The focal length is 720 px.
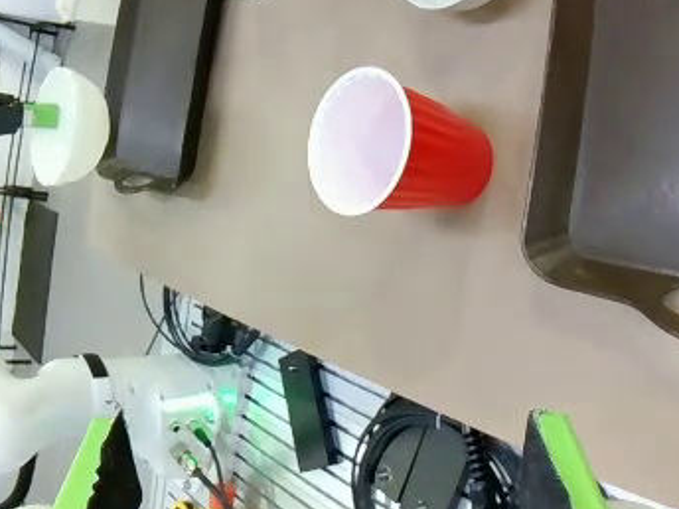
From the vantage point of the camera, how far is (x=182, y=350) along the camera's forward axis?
1.030m

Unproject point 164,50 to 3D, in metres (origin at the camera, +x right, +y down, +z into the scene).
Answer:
(-0.236, -0.277, 0.925)

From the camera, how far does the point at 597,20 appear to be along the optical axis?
0.443m

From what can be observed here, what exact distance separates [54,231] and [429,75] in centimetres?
375.4

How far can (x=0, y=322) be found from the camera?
4.313 m

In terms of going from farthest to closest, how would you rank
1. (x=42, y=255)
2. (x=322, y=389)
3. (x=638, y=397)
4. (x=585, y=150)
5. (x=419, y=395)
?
(x=42, y=255), (x=322, y=389), (x=419, y=395), (x=585, y=150), (x=638, y=397)

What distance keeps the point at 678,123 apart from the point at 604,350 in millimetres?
149

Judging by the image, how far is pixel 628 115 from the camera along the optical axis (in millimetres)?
427

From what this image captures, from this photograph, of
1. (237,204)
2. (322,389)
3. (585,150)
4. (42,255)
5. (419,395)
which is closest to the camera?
(585,150)

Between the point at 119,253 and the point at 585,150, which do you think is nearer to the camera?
the point at 585,150

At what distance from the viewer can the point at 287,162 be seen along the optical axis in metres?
0.700

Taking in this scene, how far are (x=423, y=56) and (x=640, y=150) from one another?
0.702ft

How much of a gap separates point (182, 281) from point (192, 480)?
1.188 feet

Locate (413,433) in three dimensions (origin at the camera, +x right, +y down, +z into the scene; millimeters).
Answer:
(78, 187, 734)

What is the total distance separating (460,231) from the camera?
531 mm

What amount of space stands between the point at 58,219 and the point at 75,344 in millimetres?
759

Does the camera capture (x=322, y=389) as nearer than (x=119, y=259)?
Yes

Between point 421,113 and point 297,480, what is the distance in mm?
592

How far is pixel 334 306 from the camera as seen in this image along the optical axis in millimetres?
634

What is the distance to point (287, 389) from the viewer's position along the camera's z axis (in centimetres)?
88.2

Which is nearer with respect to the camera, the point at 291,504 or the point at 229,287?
the point at 229,287

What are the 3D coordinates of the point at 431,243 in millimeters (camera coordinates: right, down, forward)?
(71, -8, 553)

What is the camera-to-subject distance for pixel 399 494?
74.0 cm
